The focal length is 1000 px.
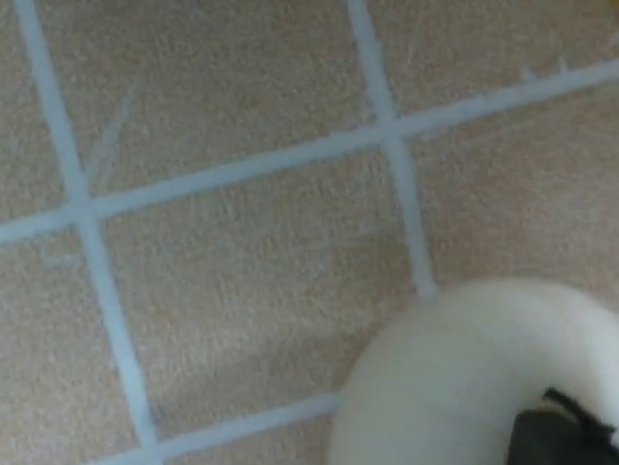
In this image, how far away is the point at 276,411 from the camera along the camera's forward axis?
6.05 inches

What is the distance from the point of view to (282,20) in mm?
151

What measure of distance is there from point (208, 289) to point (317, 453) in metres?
0.03

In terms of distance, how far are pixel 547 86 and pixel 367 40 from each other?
2.9 centimetres

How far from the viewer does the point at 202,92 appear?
0.15 m

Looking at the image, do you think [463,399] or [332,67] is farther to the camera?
[332,67]

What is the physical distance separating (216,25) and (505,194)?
0.169 ft

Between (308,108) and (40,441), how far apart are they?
64mm

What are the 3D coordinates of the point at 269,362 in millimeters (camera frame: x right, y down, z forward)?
(-6, 20, 153)

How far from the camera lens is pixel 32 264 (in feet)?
0.48

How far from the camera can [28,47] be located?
0.14 m

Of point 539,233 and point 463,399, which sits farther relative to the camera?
point 539,233

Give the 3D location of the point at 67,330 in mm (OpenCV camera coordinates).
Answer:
(-36, 15, 147)

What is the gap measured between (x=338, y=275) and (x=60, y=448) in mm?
50

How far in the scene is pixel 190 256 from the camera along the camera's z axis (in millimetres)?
150

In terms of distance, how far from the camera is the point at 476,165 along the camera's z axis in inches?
6.22

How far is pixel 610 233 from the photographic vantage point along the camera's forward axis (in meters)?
0.16

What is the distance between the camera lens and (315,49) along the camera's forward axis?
153mm

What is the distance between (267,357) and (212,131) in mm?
35

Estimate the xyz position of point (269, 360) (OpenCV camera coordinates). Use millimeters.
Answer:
(-6, 20, 153)
